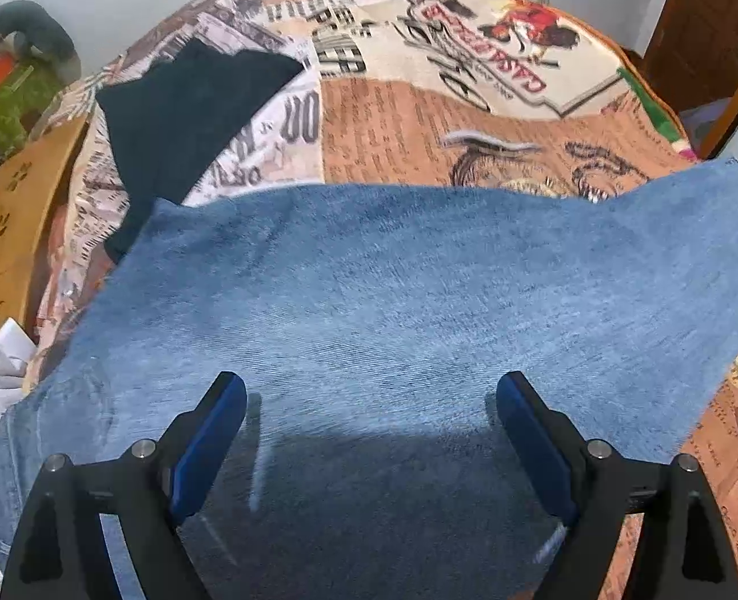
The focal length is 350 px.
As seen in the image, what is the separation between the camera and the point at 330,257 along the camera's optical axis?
0.18 m

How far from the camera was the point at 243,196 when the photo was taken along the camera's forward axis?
18.2 centimetres

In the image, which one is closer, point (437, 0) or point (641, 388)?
point (641, 388)

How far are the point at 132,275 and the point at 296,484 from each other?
15.3 centimetres

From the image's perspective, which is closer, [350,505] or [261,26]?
[350,505]

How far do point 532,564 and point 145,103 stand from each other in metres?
0.54

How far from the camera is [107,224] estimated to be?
0.995 ft

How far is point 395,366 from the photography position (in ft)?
0.46

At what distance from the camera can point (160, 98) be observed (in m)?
0.33

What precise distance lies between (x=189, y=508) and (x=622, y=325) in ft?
0.66

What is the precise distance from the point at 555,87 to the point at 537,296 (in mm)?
347

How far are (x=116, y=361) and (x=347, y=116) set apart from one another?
237 mm

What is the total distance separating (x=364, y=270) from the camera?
6.85 inches

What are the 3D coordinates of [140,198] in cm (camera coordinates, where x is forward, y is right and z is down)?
(30.1, -24.0, -10.4)

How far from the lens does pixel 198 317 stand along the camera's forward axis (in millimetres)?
161

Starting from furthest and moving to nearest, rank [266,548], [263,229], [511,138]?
1. [511,138]
2. [263,229]
3. [266,548]

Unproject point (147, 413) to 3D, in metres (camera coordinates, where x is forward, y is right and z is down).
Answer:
(0.133, -0.102, 0.054)

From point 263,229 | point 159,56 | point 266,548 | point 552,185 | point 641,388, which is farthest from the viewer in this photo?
point 159,56

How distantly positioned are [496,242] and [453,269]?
3.7 cm

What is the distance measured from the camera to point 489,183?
0.838 feet

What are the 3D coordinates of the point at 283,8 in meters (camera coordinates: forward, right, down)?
(0.414, -0.141, -0.470)

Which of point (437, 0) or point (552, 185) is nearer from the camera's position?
point (552, 185)

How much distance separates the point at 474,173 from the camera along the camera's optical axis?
0.26m
